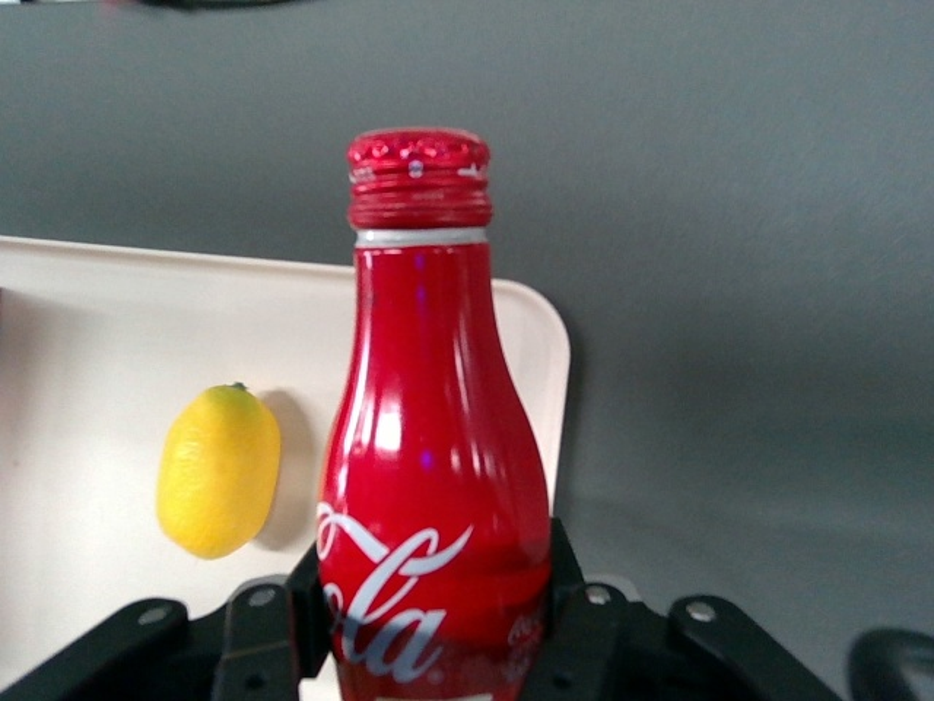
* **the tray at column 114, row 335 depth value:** 0.310 meters
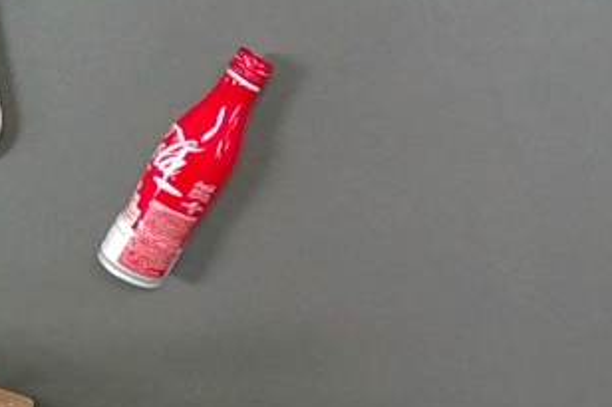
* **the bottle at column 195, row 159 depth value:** 0.530 meters
